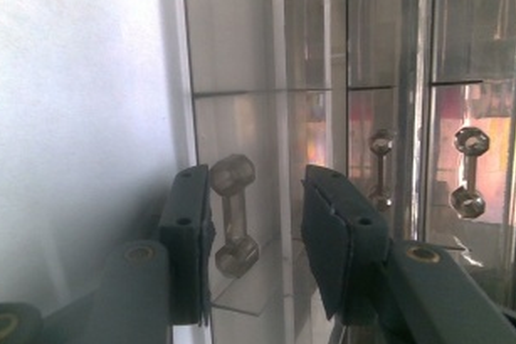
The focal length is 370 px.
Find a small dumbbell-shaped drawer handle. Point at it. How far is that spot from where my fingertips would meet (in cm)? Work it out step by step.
Where the fingertips would meet: pixel (253, 193), depth ≈ 11.2 cm
Small dumbbell-shaped drawer handle: pixel (471, 143), depth ≈ 14.4 cm
Forward = object depth - fingertip depth = 14.4 - 11.2 = 3.2 cm
Right of the fingertips ≈ 8.9 cm
Down from the fingertips ≈ -1.8 cm
Total distance = √(forward² + right² + down²) = √(3.2² + 8.9² + (-1.8)²) = 9.6 cm
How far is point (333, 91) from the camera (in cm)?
16.2
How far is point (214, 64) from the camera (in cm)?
10.5
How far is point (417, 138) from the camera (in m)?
0.154
